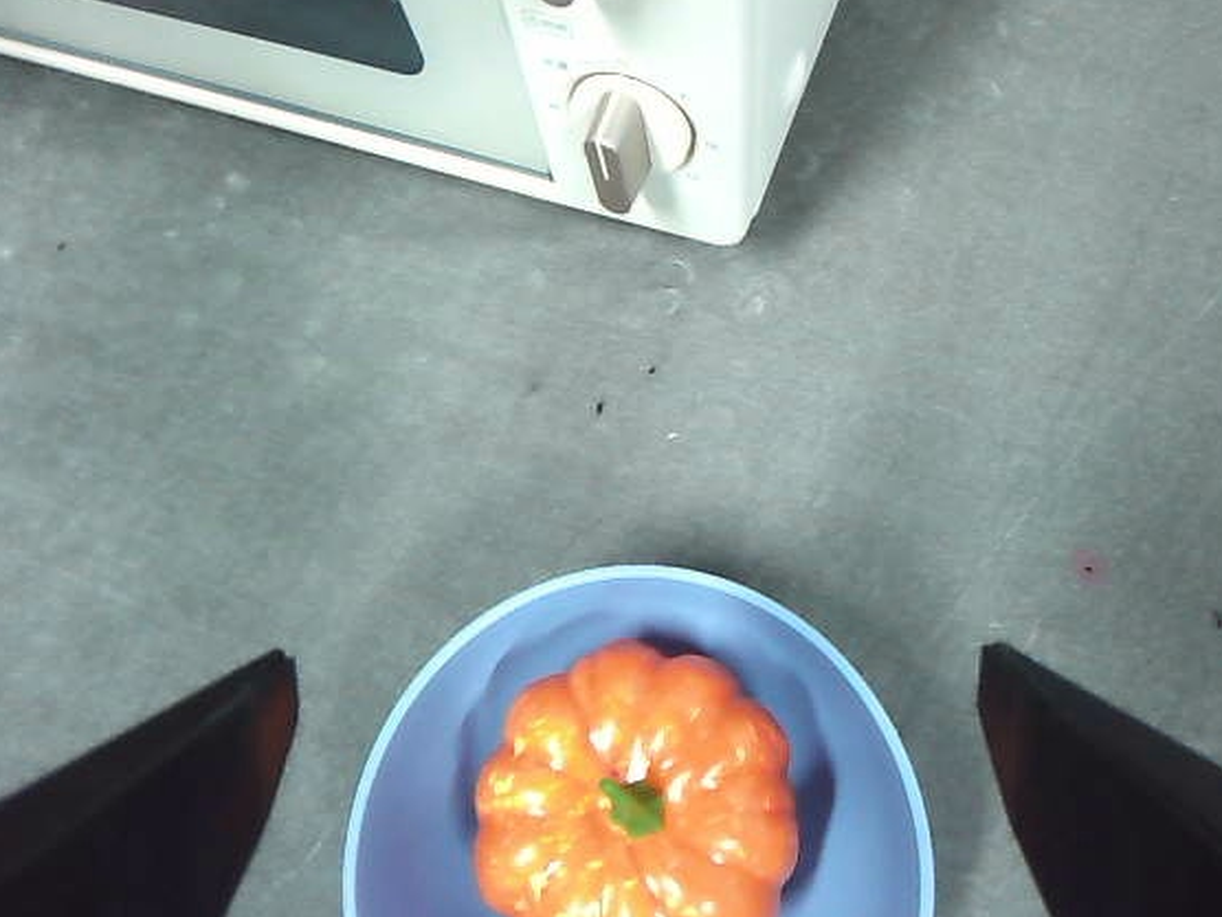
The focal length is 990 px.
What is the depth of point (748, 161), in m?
0.277
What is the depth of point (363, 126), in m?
0.332
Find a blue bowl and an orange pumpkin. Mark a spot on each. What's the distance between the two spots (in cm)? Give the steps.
Blue bowl: at (434, 733), depth: about 25.6 cm
Orange pumpkin: at (636, 808), depth: about 22.3 cm
Offset across the image: about 5.3 cm
Depth offset = 25.6 - 22.3 = 3.3 cm
Distance = sqrt(offset across the image^2 + depth offset^2) = sqrt(5.3^2 + 3.3^2) = 6.2 cm
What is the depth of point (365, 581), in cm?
31.3
